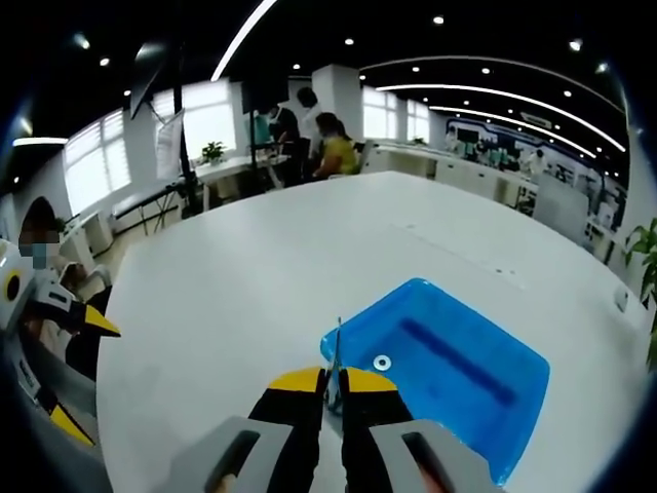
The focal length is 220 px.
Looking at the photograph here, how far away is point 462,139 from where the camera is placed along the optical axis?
11.545 ft

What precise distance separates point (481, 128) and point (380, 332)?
5.44 m

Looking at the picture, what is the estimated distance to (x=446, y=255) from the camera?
33.5 cm

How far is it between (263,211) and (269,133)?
4.425ft

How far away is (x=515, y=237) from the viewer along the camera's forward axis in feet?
1.31

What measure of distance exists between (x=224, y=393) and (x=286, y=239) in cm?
28.7

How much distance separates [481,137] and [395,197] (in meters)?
4.81

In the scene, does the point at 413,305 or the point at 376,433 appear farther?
the point at 413,305

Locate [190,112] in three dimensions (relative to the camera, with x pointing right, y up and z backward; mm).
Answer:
(-2550, 2710, -2593)

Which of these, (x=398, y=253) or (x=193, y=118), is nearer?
(x=398, y=253)

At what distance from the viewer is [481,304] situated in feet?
0.77

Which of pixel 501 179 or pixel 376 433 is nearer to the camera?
pixel 376 433

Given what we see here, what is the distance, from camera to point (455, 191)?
0.72 metres

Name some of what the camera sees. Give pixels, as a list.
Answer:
- tweezers (335,355)

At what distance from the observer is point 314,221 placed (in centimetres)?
45.7

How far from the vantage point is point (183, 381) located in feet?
0.50

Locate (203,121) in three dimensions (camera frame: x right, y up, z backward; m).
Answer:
(-2.329, 2.565, -2.834)

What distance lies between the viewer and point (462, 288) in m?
0.26
